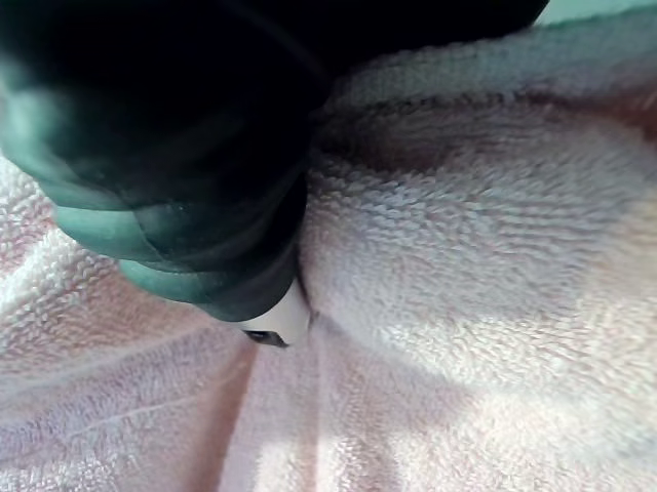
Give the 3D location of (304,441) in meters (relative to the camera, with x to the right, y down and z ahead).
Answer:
(-0.006, 0.060, 0.102)

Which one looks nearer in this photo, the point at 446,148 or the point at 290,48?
the point at 290,48

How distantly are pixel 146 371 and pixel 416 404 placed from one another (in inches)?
3.11

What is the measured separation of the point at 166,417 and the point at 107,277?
5.1 centimetres

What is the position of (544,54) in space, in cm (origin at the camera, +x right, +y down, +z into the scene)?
(4.0, -3.7, 5.6)

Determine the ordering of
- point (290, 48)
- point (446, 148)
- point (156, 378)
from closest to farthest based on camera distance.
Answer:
point (290, 48) → point (446, 148) → point (156, 378)

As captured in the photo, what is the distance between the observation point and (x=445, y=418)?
94mm

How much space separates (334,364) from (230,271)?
0.050 metres

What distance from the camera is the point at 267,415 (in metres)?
0.102

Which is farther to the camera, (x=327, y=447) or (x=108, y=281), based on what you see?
(x=327, y=447)

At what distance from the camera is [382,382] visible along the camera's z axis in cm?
9.3

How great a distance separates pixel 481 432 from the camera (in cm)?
9.2

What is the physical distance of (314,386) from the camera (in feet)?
0.321

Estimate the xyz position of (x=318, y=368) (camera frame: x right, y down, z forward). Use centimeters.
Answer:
(-0.1, 3.5, 9.7)

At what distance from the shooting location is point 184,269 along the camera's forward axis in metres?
0.061

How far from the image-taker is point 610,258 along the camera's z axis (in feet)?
0.240

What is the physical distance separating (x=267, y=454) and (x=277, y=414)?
0.58 inches

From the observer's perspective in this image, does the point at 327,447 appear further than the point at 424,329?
Yes

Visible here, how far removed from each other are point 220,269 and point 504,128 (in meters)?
0.067

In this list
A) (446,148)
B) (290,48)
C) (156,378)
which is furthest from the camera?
(156,378)

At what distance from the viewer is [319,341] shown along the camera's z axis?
0.095m

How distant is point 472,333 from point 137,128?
7.3 cm

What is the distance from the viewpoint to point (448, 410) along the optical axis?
3.65 inches
